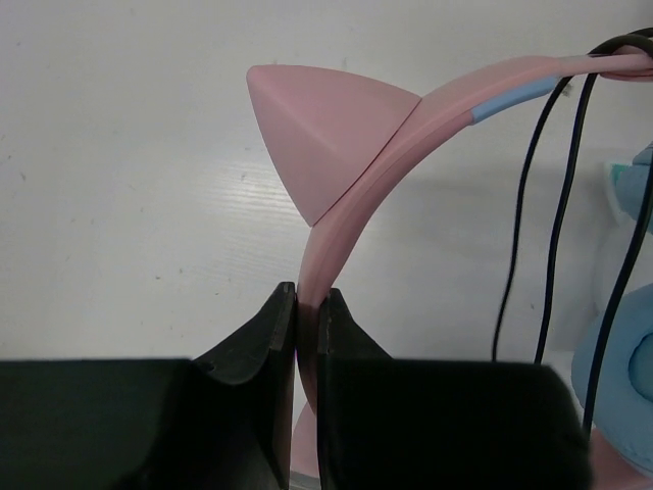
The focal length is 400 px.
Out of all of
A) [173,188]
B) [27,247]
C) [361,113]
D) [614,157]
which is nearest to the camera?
[361,113]

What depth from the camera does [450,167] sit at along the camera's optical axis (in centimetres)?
34.1

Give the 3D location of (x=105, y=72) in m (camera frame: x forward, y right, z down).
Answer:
(0.389, -0.217, -0.172)

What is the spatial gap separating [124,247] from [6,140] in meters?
0.173

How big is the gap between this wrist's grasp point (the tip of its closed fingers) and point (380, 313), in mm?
220

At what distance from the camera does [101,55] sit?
0.389 m

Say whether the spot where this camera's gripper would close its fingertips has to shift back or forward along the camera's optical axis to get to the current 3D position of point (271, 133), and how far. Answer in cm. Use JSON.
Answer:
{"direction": "back", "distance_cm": 3.0}

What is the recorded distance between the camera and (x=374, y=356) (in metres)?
0.082

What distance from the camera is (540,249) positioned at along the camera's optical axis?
332 millimetres

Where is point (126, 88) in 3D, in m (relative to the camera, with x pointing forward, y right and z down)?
(0.386, -0.195, -0.156)

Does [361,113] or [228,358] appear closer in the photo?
[228,358]

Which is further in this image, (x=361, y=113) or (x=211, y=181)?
(x=211, y=181)

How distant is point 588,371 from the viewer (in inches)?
6.46

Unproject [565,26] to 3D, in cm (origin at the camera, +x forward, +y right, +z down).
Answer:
(31.9, 19.2, -17.9)

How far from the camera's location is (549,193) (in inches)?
12.93

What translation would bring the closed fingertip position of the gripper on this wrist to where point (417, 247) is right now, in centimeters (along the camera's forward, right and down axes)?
(20.0, 8.5, -1.8)

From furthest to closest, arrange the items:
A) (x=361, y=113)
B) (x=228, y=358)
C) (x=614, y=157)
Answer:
(x=614, y=157), (x=361, y=113), (x=228, y=358)

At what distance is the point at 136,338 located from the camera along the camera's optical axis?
401 mm

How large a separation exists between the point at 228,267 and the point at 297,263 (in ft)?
0.222

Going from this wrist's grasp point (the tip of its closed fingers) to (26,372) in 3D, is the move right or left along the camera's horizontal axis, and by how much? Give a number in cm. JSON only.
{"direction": "left", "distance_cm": 1.9}

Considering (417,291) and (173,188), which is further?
(173,188)

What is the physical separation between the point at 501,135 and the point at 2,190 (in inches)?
19.47

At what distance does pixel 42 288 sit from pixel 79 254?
0.058 metres

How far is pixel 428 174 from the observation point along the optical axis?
1.129 ft

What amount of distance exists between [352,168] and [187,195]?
0.309 meters

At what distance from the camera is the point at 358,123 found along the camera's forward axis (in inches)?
4.32

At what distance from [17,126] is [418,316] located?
445 millimetres
